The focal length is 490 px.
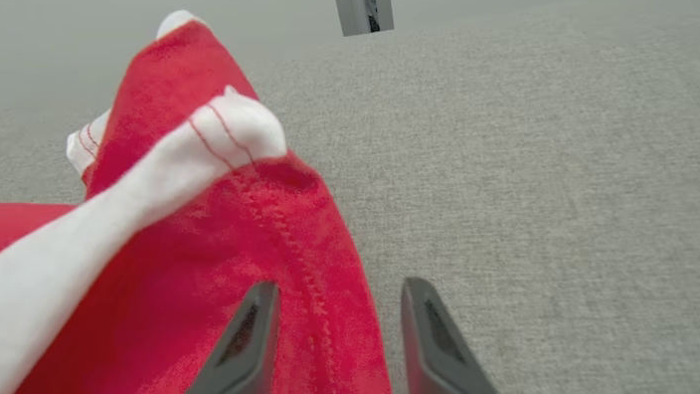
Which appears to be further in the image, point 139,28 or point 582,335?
point 139,28

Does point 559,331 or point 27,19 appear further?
point 27,19

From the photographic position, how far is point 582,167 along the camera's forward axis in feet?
0.59

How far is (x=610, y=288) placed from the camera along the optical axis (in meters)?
0.14

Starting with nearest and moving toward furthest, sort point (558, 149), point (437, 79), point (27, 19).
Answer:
point (558, 149), point (437, 79), point (27, 19)

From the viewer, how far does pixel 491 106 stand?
0.22 meters

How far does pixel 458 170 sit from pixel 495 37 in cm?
12.3

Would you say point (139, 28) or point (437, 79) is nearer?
point (437, 79)

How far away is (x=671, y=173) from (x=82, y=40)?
0.63 m

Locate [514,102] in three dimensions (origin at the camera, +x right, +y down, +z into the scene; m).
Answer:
(0.073, -0.042, 0.219)

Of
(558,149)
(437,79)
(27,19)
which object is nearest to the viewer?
(558,149)

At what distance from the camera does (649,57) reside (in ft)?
0.75

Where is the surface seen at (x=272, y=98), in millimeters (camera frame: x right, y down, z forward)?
(-43, -54, 267)

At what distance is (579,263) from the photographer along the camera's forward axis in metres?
0.15

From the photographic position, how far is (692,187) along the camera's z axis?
0.538 feet

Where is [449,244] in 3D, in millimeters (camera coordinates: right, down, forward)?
(33, 16, 164)

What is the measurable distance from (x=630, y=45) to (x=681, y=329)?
164 mm

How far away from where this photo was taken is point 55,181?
0.773ft

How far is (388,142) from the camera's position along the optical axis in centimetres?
21.4

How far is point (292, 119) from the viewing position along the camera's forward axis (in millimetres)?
246

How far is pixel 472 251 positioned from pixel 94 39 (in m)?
0.59
